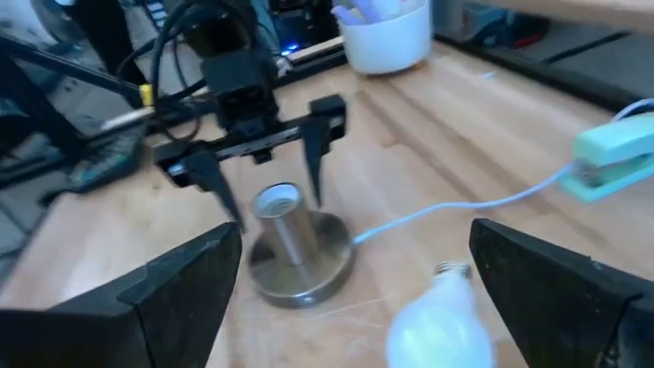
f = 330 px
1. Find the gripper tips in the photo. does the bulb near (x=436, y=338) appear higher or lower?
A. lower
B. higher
A
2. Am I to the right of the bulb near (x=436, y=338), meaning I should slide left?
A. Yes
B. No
B
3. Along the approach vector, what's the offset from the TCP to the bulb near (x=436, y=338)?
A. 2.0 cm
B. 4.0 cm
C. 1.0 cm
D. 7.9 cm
B
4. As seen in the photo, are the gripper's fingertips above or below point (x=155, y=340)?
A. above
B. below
A
